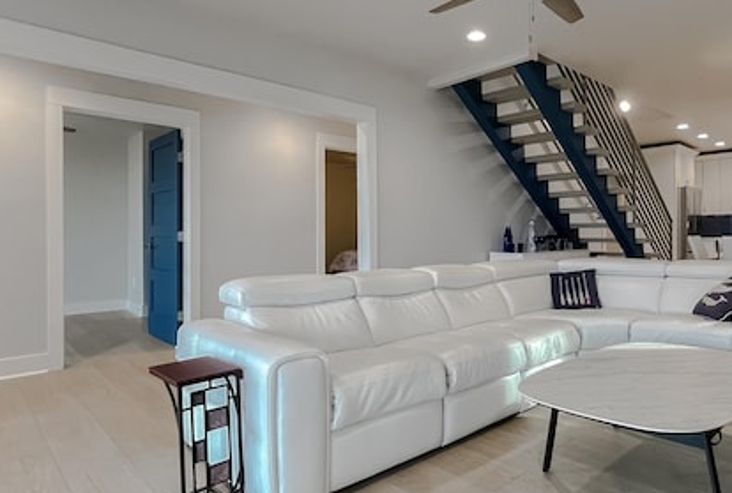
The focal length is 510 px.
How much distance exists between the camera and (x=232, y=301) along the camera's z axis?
8.95 feet

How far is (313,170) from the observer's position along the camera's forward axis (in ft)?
19.4

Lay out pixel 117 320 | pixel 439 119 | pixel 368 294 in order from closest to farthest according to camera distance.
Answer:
pixel 368 294, pixel 439 119, pixel 117 320

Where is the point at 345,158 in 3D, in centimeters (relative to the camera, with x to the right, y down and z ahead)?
(-26, -136, 781)

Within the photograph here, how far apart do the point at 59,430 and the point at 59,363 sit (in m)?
1.59

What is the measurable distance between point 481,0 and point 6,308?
424 centimetres

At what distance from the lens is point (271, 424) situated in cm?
195

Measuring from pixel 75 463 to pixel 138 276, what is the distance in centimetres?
514

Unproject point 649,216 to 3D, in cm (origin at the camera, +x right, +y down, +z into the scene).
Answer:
(337, -36, 553)

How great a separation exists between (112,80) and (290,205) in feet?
6.47

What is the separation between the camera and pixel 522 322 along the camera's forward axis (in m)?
3.31

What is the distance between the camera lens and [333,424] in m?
2.11

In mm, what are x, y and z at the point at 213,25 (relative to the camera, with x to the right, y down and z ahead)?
(-1071, -1605, 3836)

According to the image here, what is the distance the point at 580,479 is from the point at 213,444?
160 cm

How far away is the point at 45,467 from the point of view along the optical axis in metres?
2.65

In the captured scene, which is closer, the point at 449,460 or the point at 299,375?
the point at 299,375

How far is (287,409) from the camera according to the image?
6.40ft

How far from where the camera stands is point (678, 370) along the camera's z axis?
6.86 ft

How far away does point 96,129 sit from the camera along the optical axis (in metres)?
7.24

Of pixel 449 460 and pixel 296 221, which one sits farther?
pixel 296 221

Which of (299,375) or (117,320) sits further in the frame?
(117,320)

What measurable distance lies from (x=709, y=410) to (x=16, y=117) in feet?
16.6

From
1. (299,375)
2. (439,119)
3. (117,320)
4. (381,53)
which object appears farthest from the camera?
(117,320)
